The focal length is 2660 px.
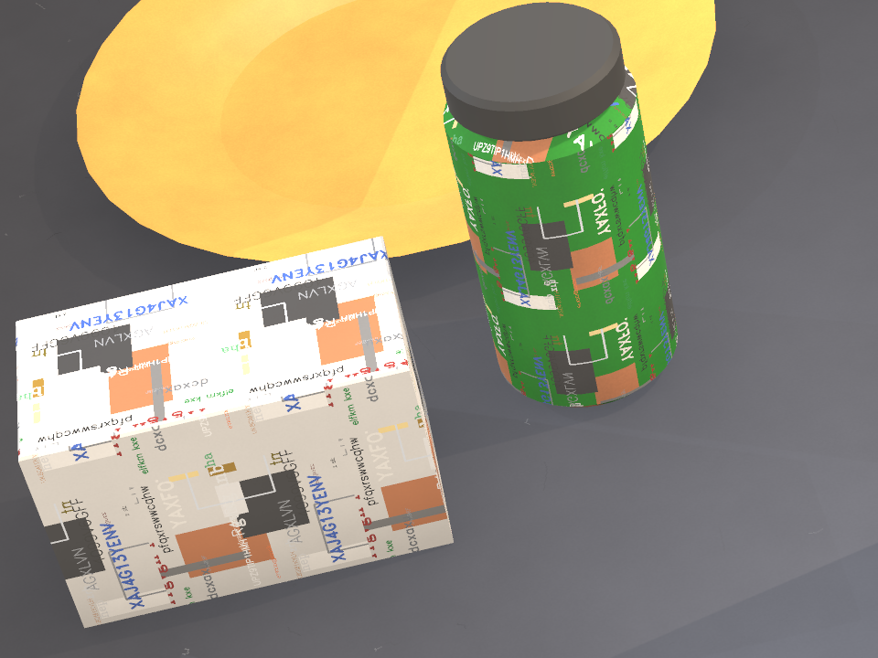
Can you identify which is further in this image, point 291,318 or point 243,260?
point 243,260

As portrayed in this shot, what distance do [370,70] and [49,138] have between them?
0.132 metres

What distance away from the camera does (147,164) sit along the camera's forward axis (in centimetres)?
100.9

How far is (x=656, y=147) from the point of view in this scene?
3.223 feet

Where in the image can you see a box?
(228,433)

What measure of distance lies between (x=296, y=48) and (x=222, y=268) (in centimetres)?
13.2

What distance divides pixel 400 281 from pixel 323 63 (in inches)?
5.60

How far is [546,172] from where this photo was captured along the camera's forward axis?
31.94 inches

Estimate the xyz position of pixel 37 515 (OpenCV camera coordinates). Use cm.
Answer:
(-13.5, 6.3, 89.2)

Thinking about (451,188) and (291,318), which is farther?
(451,188)

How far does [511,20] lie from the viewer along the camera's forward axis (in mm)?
833

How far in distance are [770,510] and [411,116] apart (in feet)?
0.854

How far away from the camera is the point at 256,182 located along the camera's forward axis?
1005mm

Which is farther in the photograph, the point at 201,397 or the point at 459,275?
the point at 459,275

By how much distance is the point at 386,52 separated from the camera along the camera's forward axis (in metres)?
1.055

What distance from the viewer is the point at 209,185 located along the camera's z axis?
1.001 meters

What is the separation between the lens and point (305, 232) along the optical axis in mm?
962

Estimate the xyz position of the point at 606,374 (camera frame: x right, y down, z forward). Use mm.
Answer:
(55, 15, 866)
